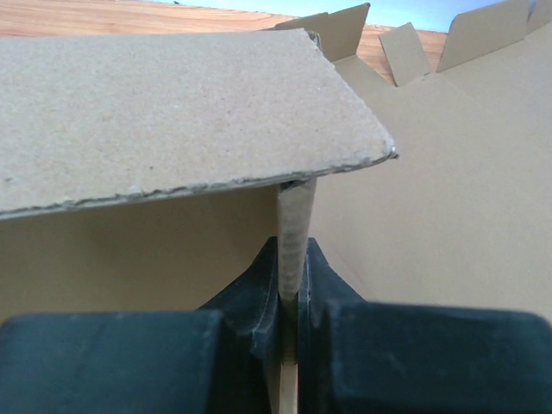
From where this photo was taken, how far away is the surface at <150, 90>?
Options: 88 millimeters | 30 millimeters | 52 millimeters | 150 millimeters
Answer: 88 millimeters
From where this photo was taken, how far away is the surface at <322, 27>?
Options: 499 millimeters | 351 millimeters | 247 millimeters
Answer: 351 millimeters
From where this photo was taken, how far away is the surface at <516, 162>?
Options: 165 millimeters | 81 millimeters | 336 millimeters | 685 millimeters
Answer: 336 millimeters
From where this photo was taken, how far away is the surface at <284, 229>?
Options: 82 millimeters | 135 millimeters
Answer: 82 millimeters
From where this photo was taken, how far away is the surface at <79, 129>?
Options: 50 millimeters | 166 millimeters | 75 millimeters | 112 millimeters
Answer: 75 millimeters
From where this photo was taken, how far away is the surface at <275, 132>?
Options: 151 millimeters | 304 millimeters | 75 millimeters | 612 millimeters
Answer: 75 millimeters
